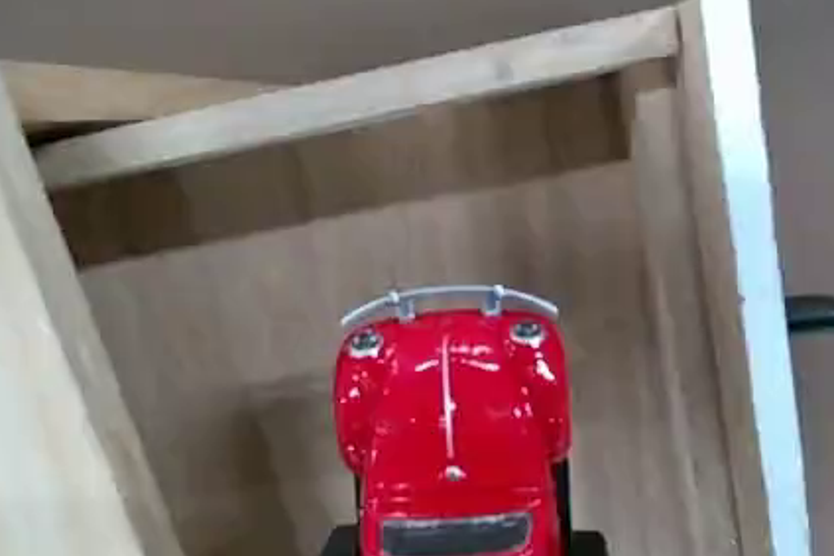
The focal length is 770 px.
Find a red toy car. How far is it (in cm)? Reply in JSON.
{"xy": [451, 397], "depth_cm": 13.7}
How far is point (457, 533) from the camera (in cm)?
12.5
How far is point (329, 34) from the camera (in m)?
0.319
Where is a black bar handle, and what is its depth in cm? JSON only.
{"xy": [813, 313], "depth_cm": 18.9}
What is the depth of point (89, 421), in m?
0.142
